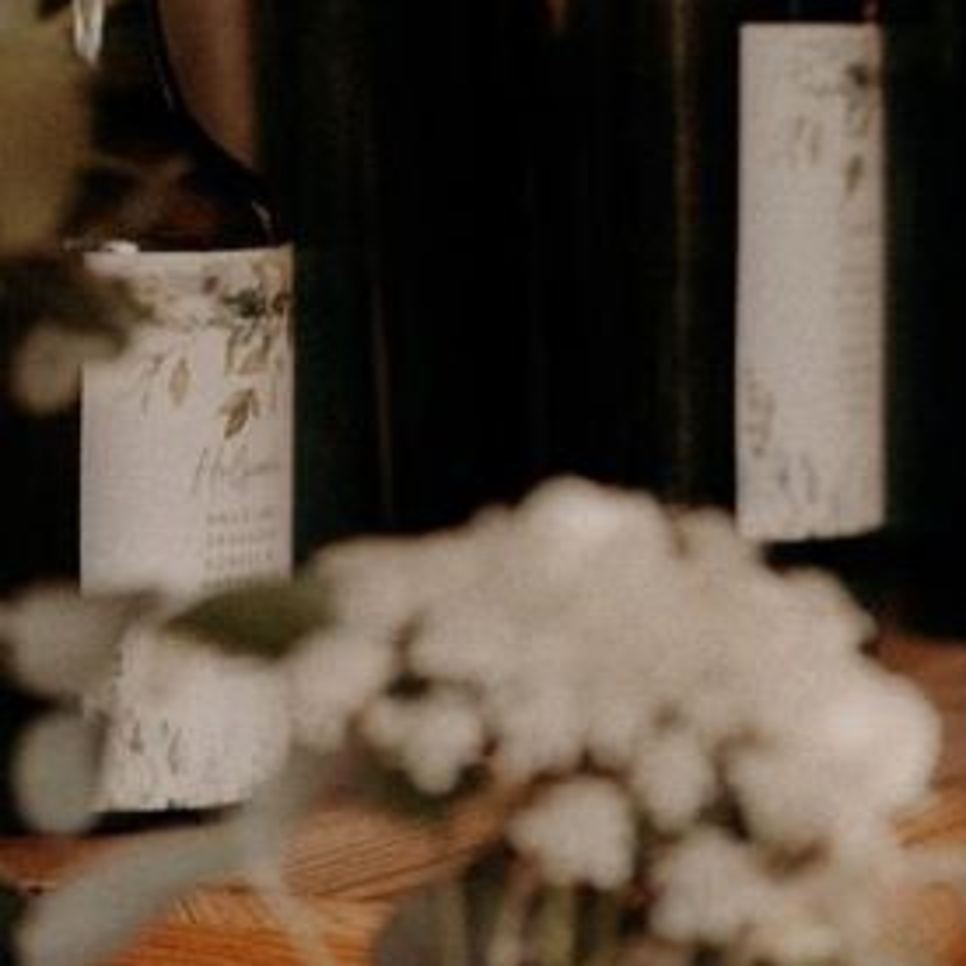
Operator: how big is the white hydrangea cluster seen at (628,705) lengthwise
In inches, please.
Robot: It comes to about 4 in.
Operator: What's the z-distance of the white hydrangea cluster seen at (628,705) from the camera (inches)?
Robot: It's 41 in away.
